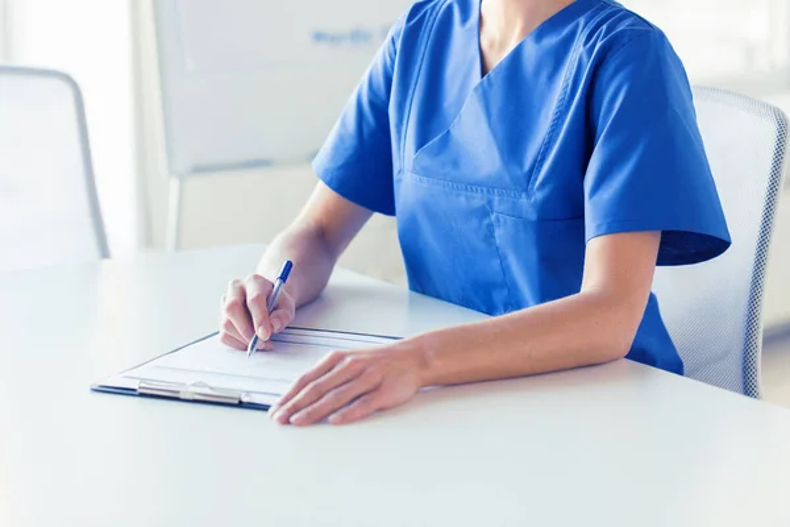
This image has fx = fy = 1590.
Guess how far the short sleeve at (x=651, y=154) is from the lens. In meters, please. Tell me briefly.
Its depth is about 1.79 m.
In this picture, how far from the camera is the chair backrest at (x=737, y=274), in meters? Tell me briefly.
Depth: 2.01 m.
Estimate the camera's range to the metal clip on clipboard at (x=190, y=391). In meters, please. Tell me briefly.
Somewhere near 1.62 m.
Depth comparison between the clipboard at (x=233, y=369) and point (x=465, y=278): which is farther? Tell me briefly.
My answer is point (x=465, y=278).
